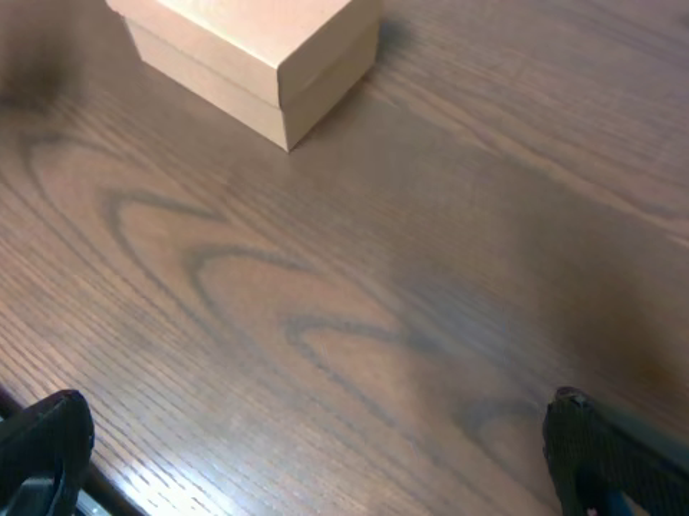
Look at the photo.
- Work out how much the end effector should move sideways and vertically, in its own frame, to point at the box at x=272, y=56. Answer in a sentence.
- Go 0.031 metres to the left and 0.063 metres up.
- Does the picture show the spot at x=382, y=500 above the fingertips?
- No.
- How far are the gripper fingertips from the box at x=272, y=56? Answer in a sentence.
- The box lies roughly 0.287 metres from the fingertips.
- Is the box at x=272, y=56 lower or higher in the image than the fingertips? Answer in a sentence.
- The box at x=272, y=56 is higher in the image.
